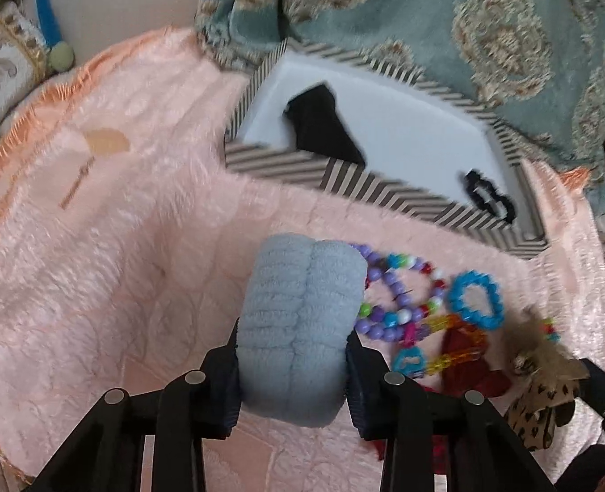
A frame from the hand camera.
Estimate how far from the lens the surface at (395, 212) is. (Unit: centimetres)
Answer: 21.8
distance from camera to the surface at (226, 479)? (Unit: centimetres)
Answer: 10.4
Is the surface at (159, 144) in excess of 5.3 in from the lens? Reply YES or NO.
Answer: YES
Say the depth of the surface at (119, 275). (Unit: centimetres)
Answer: 12.5
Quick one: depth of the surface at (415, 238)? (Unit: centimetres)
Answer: 21.0
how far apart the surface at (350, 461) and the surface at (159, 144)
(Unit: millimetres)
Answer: 282
